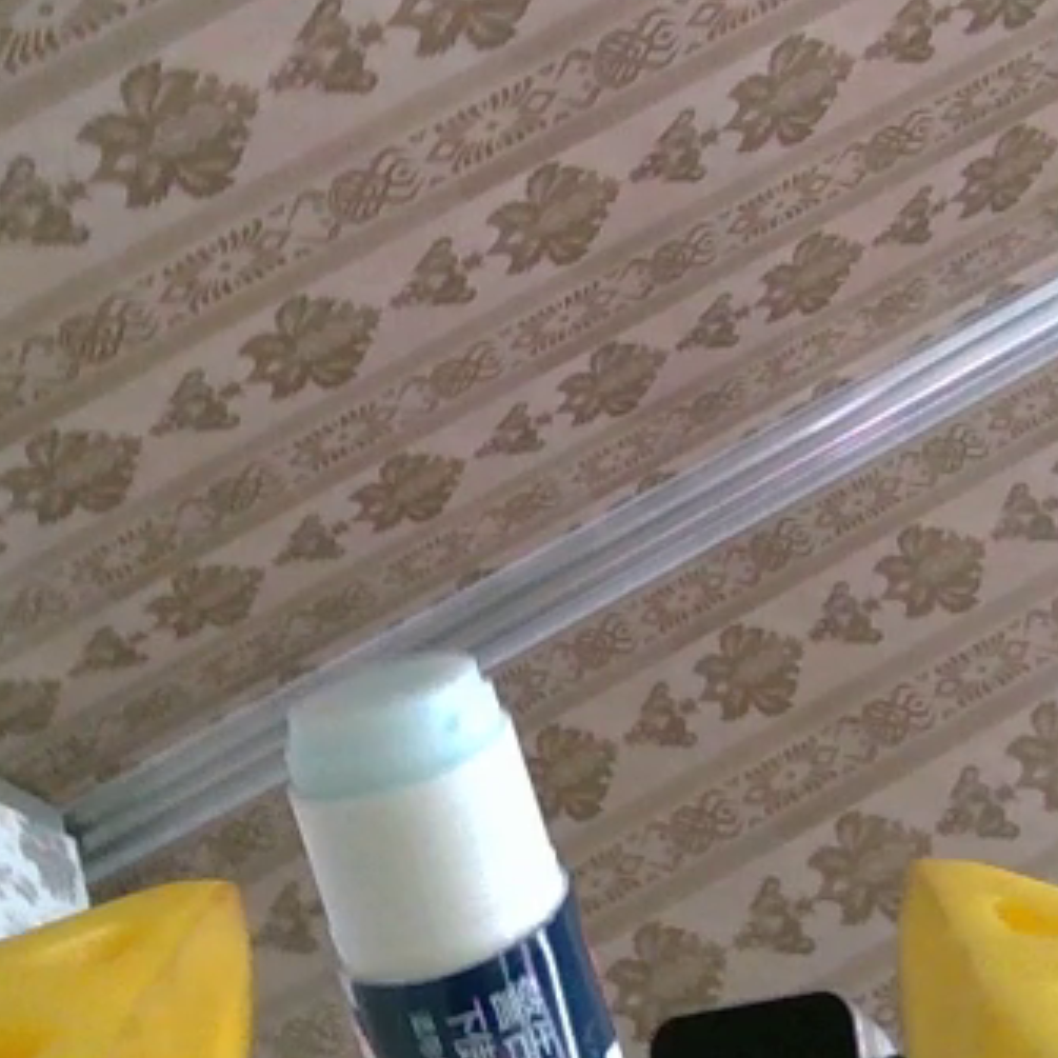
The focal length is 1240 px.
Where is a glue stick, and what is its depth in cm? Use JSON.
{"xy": [484, 1024], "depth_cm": 11.9}
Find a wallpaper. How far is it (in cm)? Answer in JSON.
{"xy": [146, 194], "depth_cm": 51.2}
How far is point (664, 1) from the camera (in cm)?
54.8
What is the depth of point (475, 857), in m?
0.12
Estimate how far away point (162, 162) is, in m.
0.51
